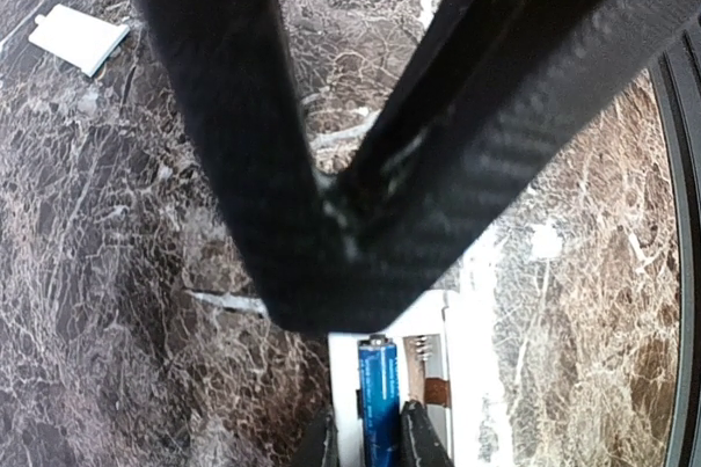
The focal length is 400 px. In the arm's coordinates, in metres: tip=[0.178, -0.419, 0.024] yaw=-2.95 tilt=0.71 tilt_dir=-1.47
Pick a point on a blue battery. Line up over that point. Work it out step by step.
Blue battery: pixel (377, 393)
Where the gripper would land: (366, 408)
Offset right in the picture ≈ 0.001 m
Offset up in the picture ≈ 0.008 m
Picture right, in the arm's axes = (cos(yaw), sin(yaw)) = (cos(-2.95), sin(-2.95)) = (-0.982, -0.190)
Picture up, in the arm's axes = (-sin(yaw), cos(yaw)) = (0.190, -0.982)
Move = offset right * picture right + offset up * picture up = 0.001 * (-0.982, -0.190) + 0.008 * (0.190, -0.982) = (0.001, -0.008) m
Goal = tip + move = (0.178, -0.419) + (0.001, -0.008) = (0.179, -0.427) m
Length of the move = sqrt(0.001^2 + (-0.008)^2) = 0.008 m
Already lined up (within 0.02 m)? 0.008 < 0.02, so yes
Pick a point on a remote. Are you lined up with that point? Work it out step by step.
Remote: pixel (436, 363)
Where the gripper would land: (366, 408)
Offset right in the picture ≈ 0.017 m
Offset up in the picture ≈ 0.014 m
Picture right, in the arm's axes = (cos(yaw), sin(yaw)) = (cos(-2.95), sin(-2.95)) = (-0.982, -0.190)
Picture up, in the arm's axes = (-sin(yaw), cos(yaw)) = (0.190, -0.982)
Move = offset right * picture right + offset up * picture up = 0.017 * (-0.982, -0.190) + 0.014 * (0.190, -0.982) = (-0.014, -0.017) m
Goal = tip + move = (0.178, -0.419) + (-0.014, -0.017) = (0.164, -0.436) m
Length of the move = sqrt((-0.014)^2 + (-0.017)^2) = 0.022 m
Lined up (within 0.02 m)? 0.022 >= 0.02, so no
